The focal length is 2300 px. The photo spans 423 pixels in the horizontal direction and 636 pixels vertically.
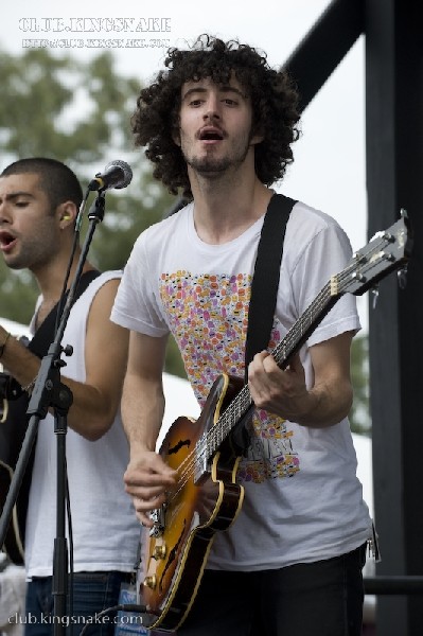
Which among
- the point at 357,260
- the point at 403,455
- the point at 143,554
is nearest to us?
the point at 357,260

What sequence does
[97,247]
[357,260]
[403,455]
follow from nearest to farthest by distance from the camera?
[357,260], [403,455], [97,247]

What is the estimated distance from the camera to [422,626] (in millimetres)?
8043

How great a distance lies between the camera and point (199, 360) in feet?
19.3

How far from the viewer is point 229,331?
5.75 meters

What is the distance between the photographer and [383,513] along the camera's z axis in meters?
8.21

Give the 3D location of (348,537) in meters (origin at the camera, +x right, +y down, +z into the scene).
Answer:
(0.32, 0.52, 5.40)

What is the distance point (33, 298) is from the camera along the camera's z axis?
35.6 meters

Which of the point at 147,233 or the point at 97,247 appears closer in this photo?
the point at 147,233

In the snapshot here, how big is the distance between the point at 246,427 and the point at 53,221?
7.90 feet

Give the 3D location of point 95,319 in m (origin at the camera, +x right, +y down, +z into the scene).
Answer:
(-0.36, 0.00, 7.11)

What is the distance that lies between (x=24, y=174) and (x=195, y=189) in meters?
1.79

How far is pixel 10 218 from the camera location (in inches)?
302

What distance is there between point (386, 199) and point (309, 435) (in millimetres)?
2917

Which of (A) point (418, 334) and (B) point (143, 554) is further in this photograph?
(A) point (418, 334)

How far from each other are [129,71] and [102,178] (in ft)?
118

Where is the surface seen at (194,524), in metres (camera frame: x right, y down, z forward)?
(-0.04, 0.50, 5.58)

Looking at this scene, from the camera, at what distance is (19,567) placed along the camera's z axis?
24.9 ft

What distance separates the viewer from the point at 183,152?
6.29m

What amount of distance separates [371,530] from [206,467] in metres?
0.43

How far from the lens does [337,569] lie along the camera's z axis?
5350 mm

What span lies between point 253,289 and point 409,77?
3.15 metres

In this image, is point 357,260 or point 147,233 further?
point 147,233
